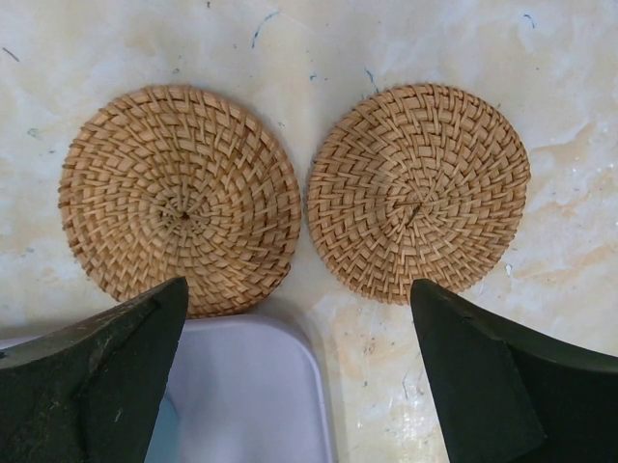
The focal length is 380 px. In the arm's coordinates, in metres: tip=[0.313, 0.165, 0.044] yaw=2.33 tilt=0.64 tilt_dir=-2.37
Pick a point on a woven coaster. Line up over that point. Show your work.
Woven coaster: at (421, 174)
Going straight down, the gripper lands at: (301, 262)
Gap right in the picture ≈ 0.052 m
Gap up in the picture ≈ 0.042 m
Picture right, in the arm's axes = (cos(yaw), sin(yaw)) = (cos(2.33), sin(2.33)) = (-0.688, 0.725)
Picture up, in the arm's axes = (-sin(yaw), cos(yaw)) = (-0.725, -0.688)
Move = gap right × picture right + gap up × picture up = 0.052 × (-0.688, 0.725) + 0.042 × (-0.725, -0.688) = (-0.066, 0.009) m
Target = tip + move = (0.313, 0.165) + (-0.066, 0.009) = (0.247, 0.174) m
Distance to move = √((-0.066)² + 0.009²) = 0.067 m
Lined up before the move (within 0.02 m)? 0.067 ≥ 0.02, so no
